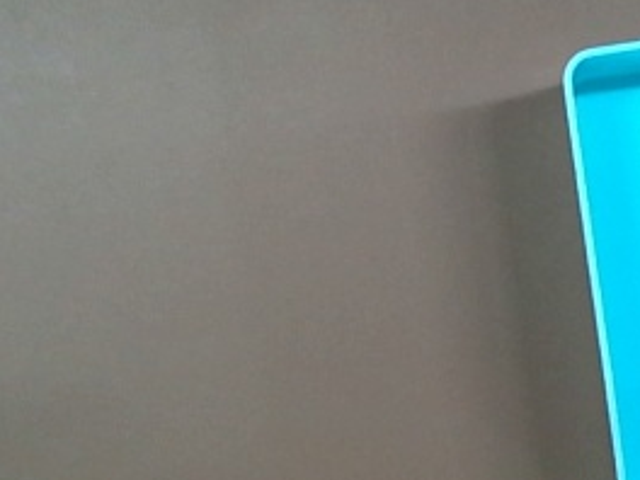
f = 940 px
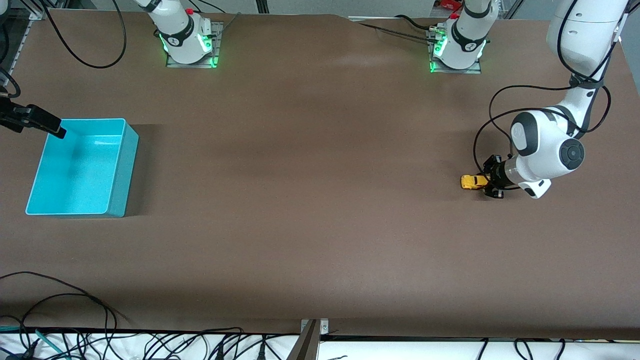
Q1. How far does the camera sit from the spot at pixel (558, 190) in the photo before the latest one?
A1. Looks like 55.4 cm.

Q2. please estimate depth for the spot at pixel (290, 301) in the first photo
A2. 59.1 cm.

